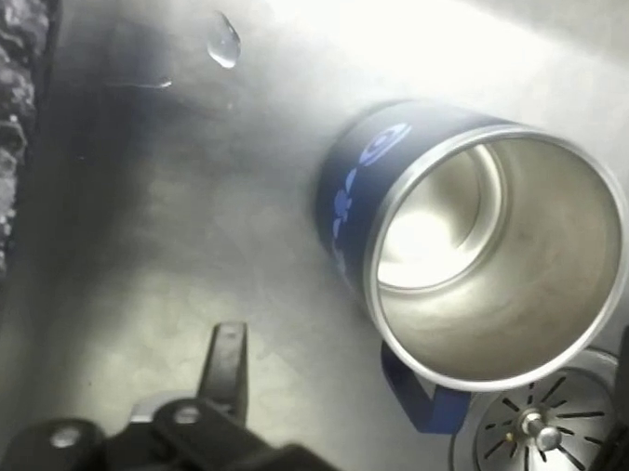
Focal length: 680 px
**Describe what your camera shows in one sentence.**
An empty dark blue mug with a metal interior lies on its side in a stainless steel sink beside the drain strainer, with part of a gripper visible at the bottom edge.

**distance from camera to the steel sink at x=114, y=338? Measure in mm.**
301

**Please verify whether the lens is less than 100 mm from the point at x=134, y=95.**
nope

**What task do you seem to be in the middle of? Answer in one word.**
Cleaning

**Estimate the distance that separates the steel sink at x=114, y=338 and the dark blue mug at x=356, y=199. Measure in mm.**
137

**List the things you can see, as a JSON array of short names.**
["mug", "sink", "drain strainer", "gripper", "water drop"]

**Which of the point at x=322, y=328 or the dark blue mug at x=356, y=199 is the shorter distance from the camera?**
dark blue mug at x=356, y=199

